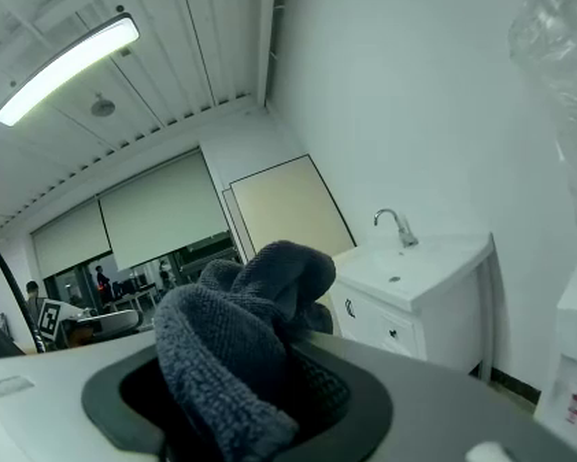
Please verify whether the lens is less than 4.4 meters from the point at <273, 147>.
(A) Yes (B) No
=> (A) Yes
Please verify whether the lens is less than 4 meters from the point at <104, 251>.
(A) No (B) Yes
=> (B) Yes
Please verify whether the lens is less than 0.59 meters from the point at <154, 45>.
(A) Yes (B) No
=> (B) No
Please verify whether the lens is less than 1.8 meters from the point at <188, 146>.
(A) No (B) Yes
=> (A) No
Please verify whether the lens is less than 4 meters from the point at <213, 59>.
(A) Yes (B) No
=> (A) Yes
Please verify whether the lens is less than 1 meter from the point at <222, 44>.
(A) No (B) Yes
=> (A) No
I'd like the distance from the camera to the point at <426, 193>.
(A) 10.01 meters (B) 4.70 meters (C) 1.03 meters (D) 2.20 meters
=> (C) 1.03 meters
